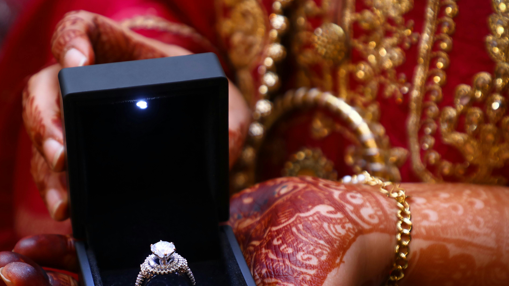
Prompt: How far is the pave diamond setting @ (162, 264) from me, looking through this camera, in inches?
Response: 13.2 in

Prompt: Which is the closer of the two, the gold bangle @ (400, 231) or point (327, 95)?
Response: the gold bangle @ (400, 231)

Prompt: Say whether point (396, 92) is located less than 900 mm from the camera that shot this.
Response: yes

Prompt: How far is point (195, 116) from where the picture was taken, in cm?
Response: 34.7 cm

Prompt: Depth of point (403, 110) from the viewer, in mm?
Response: 384 mm

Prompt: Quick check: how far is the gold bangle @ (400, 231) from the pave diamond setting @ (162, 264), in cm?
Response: 9.4 cm

